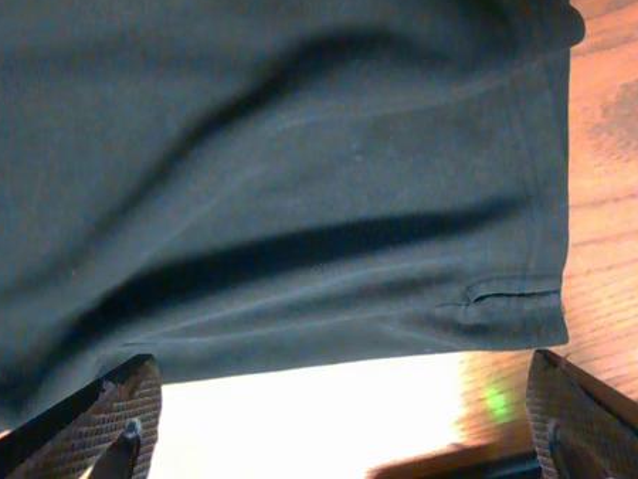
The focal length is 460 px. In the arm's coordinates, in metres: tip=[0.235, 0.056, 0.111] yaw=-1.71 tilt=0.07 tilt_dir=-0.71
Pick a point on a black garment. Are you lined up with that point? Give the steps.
Black garment: pixel (228, 160)
Going straight down, the gripper lands at: (331, 200)
Error right in the image ≈ -0.045 m
Error up in the image ≈ 0.020 m
Image right, in the arm's axes = (cos(yaw), sin(yaw)) = (cos(-1.71), sin(-1.71)) = (-0.139, -0.990)
Image up, in the arm's axes = (-sin(yaw), cos(yaw)) = (0.990, -0.139)
Move = error right × image right + error up × image up = -0.045 × (-0.139, -0.990) + 0.020 × (0.990, -0.139) = (0.026, 0.042) m
New position = tip + move = (0.235, 0.056) + (0.026, 0.042) = (0.261, 0.098) m
Distance to move = √(0.026² + 0.042²) = 0.049 m
Lined up (within 0.02 m)? 0.049 ≥ 0.02, so no
